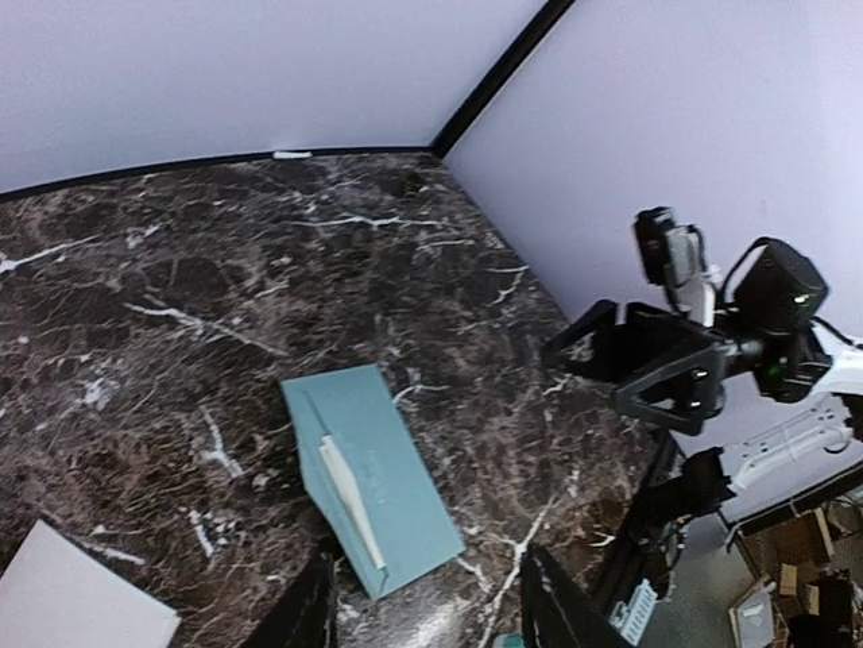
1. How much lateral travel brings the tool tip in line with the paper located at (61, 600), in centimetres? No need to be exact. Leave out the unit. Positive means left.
25
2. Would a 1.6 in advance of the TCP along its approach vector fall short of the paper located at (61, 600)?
Yes
